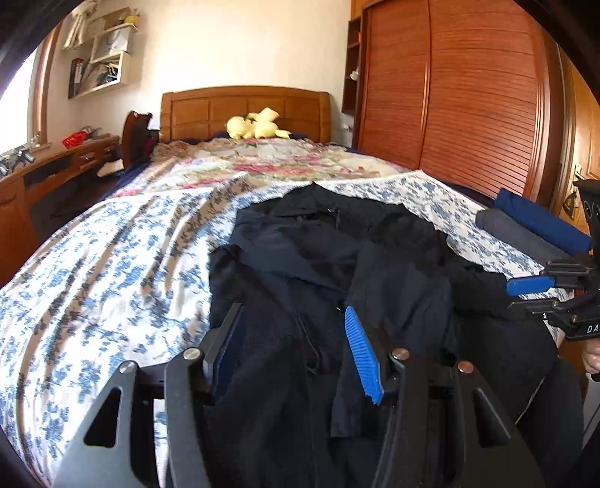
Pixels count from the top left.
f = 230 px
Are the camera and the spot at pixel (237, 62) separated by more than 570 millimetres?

yes

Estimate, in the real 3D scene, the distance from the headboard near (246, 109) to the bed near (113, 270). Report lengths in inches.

68.0 inches

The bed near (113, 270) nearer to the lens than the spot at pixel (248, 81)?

yes

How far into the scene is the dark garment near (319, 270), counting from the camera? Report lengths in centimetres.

30.5 centimetres

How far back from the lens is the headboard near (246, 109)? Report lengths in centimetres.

157.3 centimetres

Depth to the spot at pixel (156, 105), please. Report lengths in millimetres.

1360 millimetres

